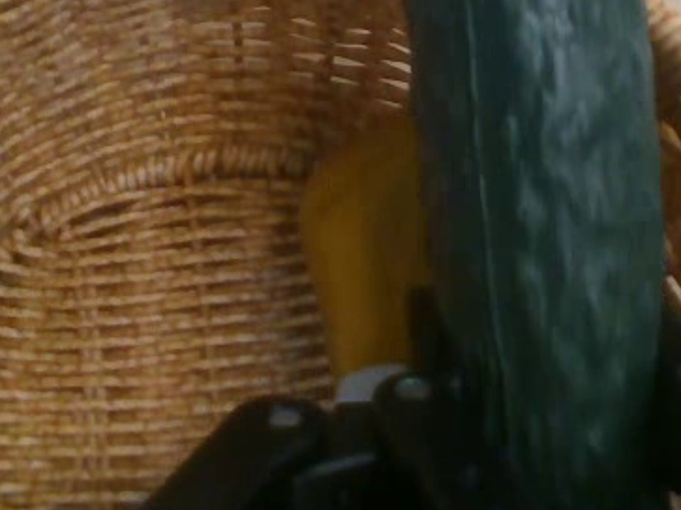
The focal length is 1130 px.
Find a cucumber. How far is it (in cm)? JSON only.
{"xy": [528, 87], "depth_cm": 14.1}
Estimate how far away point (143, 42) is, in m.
0.252
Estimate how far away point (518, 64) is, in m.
0.141
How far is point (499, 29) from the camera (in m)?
0.141
